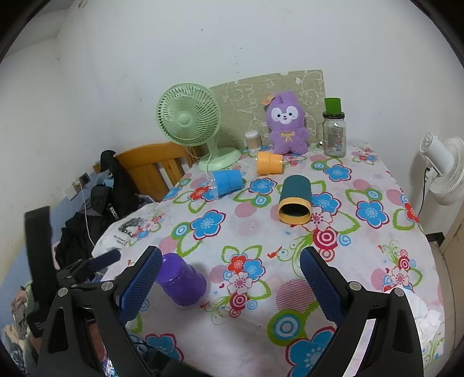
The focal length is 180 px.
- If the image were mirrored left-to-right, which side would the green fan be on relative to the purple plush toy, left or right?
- right
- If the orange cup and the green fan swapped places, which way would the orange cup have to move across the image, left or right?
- left
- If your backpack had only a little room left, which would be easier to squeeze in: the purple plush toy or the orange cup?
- the orange cup
